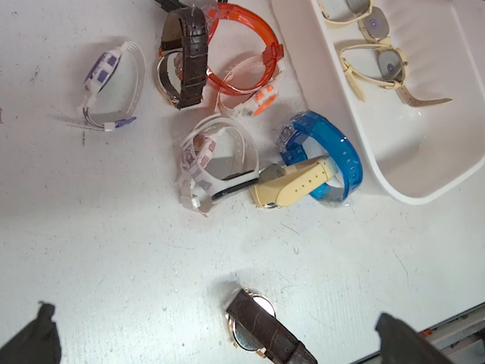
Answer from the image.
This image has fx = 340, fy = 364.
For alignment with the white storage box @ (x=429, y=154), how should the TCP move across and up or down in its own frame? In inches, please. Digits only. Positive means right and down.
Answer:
9.2, 3.2
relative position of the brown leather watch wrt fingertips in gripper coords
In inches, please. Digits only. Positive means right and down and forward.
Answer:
1.5, 4.7, 3.2
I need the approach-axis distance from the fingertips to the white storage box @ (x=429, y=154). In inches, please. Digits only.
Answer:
10.2
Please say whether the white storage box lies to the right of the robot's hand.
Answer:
yes
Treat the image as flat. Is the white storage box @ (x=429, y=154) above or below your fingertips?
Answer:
above
